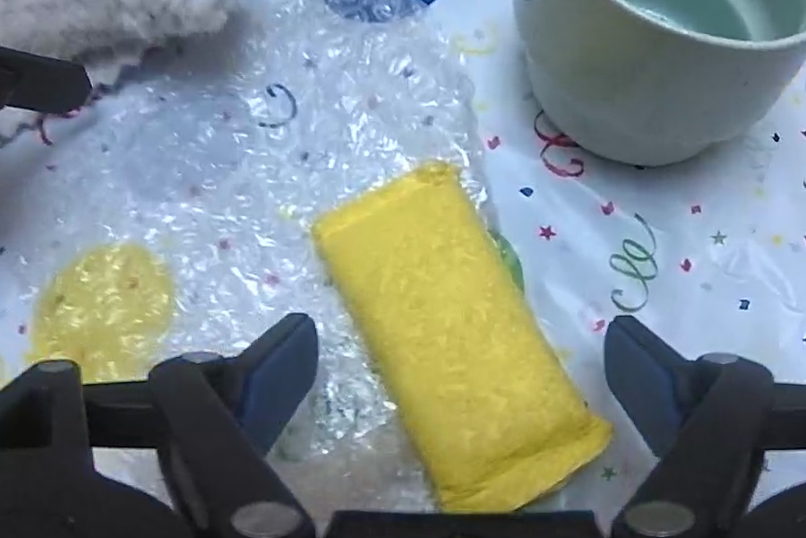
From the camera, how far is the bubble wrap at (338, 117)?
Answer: approximately 21.2 cm
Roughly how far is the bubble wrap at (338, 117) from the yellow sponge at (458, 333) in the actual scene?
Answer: approximately 8.7 cm
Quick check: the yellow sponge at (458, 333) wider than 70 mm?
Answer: no
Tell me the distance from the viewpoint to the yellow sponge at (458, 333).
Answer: approximately 15.7 cm
